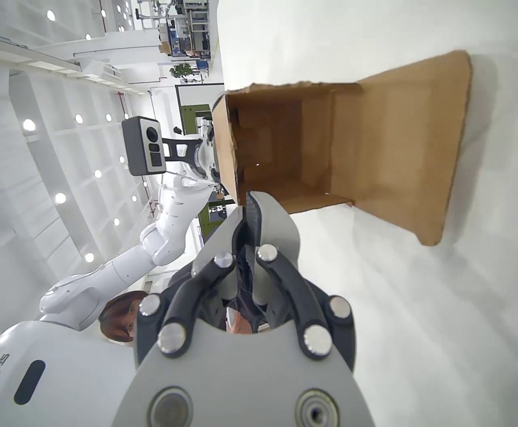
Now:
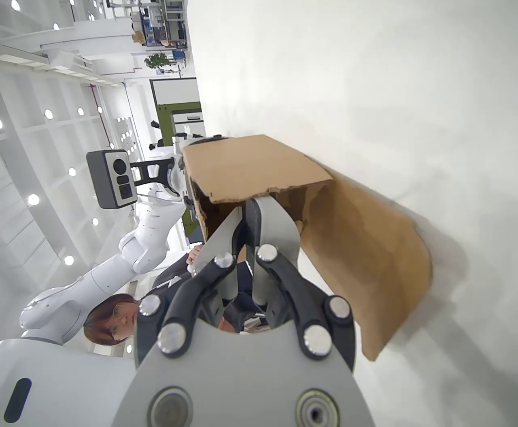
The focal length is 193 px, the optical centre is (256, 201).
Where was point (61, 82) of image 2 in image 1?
[92, 89]
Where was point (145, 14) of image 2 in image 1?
[171, 26]
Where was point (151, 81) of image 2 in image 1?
[176, 86]
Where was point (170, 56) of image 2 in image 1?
[193, 66]
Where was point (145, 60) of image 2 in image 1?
[171, 69]
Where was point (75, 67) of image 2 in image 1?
[105, 75]
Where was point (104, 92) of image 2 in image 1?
[131, 100]
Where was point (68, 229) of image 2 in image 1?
[91, 227]
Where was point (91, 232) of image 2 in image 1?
[112, 231]
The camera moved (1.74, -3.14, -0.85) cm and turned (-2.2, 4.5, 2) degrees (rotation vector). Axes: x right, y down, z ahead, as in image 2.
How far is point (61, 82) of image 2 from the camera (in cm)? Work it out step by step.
In image 1: (92, 89)
Lens distortion: too large to triangulate
Depth by eye ≈ 380.1 cm
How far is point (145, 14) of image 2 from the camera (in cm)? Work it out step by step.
In image 1: (171, 26)
Lens distortion: too large to triangulate
Depth by eye ≈ 319.6 cm
